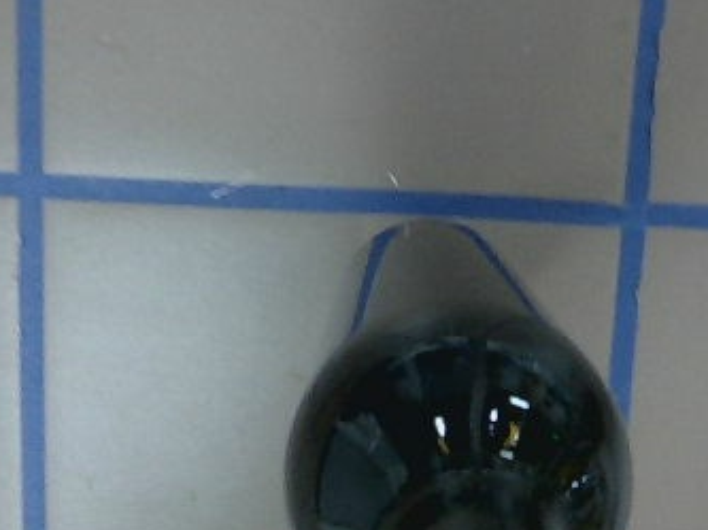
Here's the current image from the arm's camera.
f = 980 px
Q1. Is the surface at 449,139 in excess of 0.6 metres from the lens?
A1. No

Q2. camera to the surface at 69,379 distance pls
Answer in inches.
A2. 16.2 inches

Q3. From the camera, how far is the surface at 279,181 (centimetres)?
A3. 39.7 centimetres

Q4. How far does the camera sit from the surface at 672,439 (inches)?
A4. 15.9 inches

